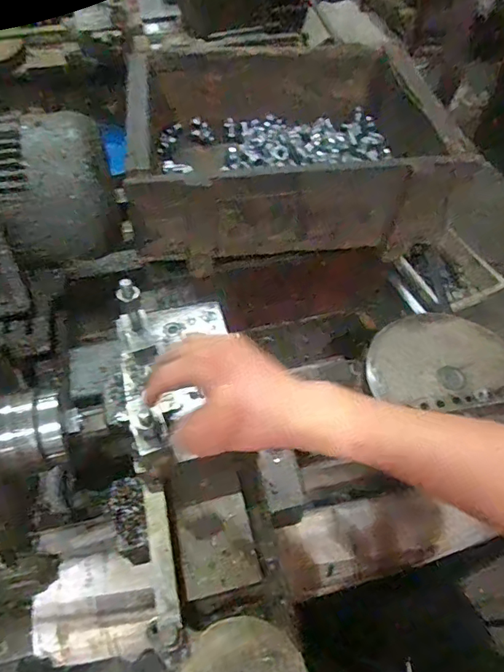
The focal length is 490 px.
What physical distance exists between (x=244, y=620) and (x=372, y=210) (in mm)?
442

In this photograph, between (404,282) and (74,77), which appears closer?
(404,282)

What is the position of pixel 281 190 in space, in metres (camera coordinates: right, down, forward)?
(0.036, -0.175, 0.586)

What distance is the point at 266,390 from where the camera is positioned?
31.8 centimetres

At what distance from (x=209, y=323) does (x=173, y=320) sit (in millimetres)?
39

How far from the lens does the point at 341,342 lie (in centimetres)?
77.2

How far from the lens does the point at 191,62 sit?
2.313 ft

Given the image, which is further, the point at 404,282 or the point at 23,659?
the point at 404,282

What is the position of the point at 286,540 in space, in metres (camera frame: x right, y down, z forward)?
(0.040, 0.236, 0.562)

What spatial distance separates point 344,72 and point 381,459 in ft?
2.085

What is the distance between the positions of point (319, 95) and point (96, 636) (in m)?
0.784

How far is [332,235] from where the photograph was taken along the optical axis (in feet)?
1.972

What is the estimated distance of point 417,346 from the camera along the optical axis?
58.6 cm

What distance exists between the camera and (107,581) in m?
0.538

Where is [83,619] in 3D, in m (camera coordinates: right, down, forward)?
(-0.181, 0.305, 0.523)

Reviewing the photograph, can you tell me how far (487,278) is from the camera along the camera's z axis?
2.682 ft

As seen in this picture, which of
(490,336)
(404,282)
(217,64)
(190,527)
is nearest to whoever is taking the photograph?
(190,527)

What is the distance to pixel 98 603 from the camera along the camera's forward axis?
52.8 cm

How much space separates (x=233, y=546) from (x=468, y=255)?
64.2 centimetres

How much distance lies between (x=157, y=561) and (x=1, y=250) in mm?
389

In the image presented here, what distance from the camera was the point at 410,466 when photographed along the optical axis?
31.5cm

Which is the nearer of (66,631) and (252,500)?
(252,500)

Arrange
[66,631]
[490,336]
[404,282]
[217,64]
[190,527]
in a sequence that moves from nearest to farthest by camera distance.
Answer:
[190,527] → [66,631] → [490,336] → [217,64] → [404,282]
